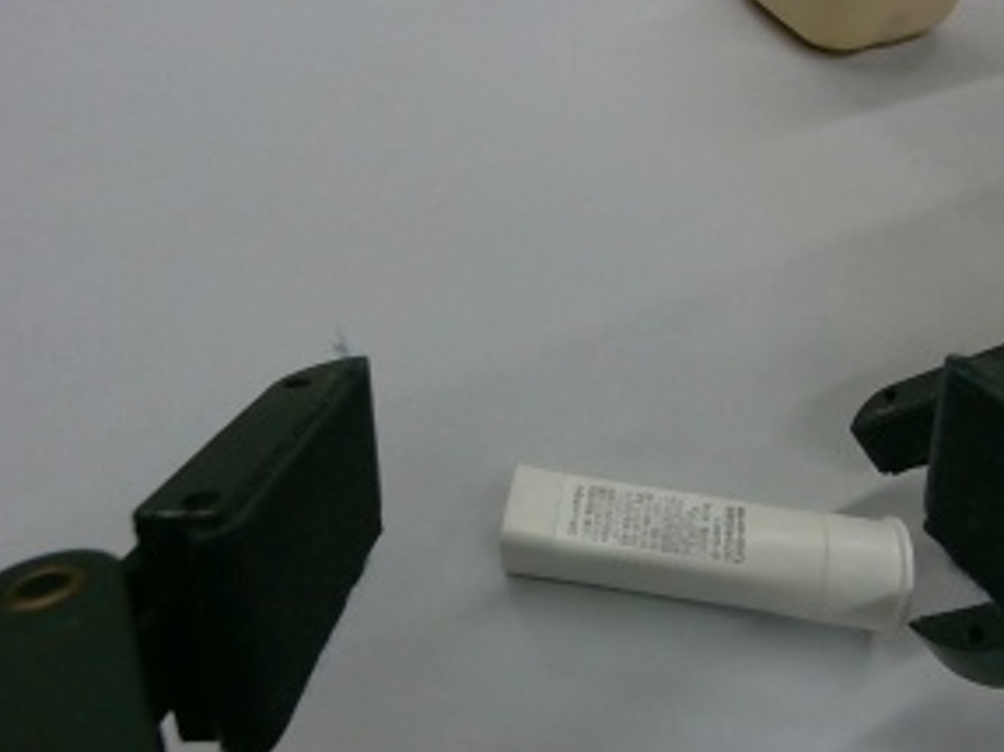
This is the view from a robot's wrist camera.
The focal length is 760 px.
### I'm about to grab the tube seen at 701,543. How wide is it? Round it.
Edge to edge, the tube seen at 701,543 spans 2cm.

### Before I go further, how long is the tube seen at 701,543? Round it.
The estimate for the length of the tube seen at 701,543 is 9cm.

